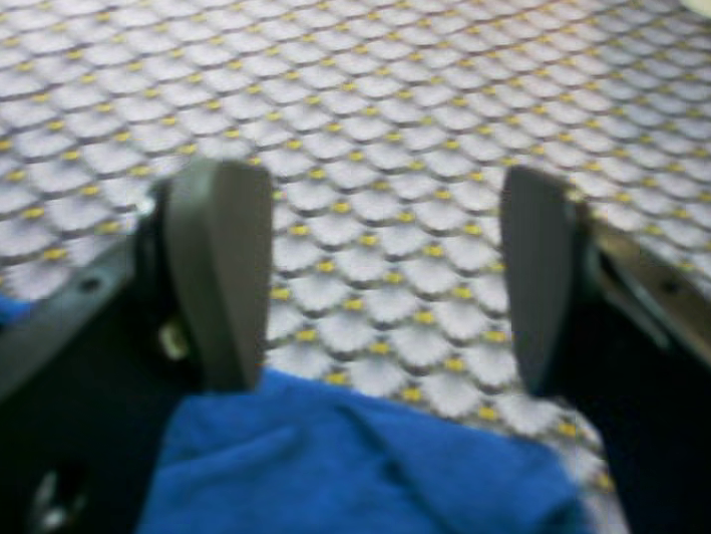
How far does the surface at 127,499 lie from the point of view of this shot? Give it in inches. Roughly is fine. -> about 3 in
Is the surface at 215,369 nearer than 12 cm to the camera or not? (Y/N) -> Y
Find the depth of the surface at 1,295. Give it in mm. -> about 254 mm
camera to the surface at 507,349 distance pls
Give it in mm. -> about 278 mm
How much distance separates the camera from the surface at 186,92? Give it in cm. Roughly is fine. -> about 34 cm
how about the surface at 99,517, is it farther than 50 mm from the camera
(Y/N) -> Y
